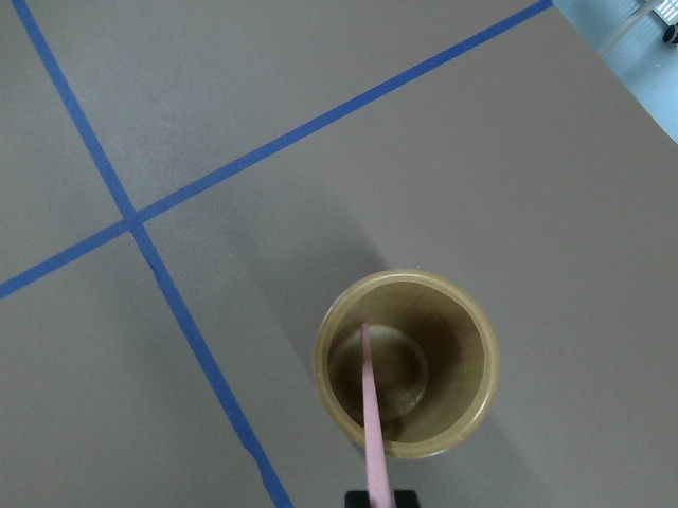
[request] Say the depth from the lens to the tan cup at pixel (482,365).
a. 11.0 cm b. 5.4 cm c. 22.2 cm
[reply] c
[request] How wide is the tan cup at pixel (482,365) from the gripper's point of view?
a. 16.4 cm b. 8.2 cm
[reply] b
